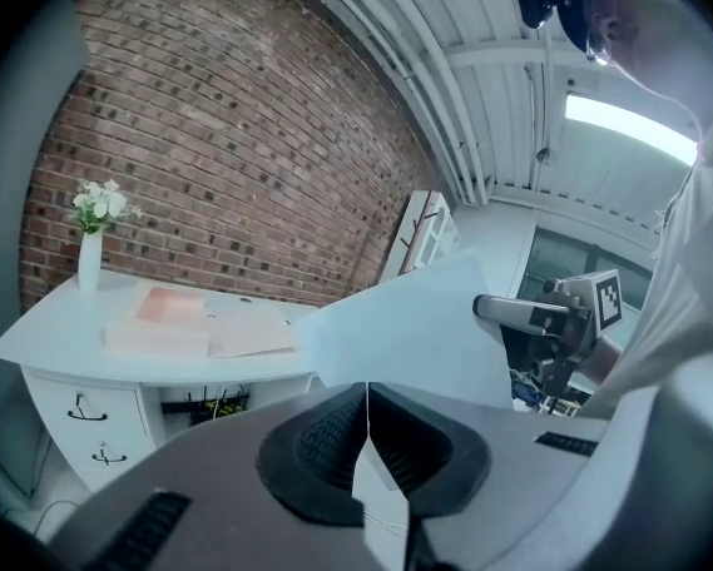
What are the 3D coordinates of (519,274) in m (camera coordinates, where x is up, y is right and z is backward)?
(0.151, 2.086, -1.957)

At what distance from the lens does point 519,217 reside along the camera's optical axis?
2.041 metres

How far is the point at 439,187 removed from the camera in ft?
6.755

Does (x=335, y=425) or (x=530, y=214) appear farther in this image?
(x=530, y=214)

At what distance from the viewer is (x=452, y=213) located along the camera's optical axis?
8.507 ft

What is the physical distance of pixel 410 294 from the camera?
190mm

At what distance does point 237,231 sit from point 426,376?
97.6 centimetres

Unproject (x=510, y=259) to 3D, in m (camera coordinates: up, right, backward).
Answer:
(0.355, 2.027, -2.054)

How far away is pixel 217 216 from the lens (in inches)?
28.78

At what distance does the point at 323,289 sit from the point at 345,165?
84.2 cm

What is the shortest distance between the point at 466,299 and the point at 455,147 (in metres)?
2.094

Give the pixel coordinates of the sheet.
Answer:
(409, 333)

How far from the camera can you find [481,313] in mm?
177

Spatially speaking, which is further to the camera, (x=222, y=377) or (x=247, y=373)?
(x=247, y=373)

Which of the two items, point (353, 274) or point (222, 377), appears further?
point (353, 274)

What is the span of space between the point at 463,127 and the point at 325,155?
1.269 meters

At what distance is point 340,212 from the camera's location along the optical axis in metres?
1.206

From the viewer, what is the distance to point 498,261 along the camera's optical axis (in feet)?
7.040
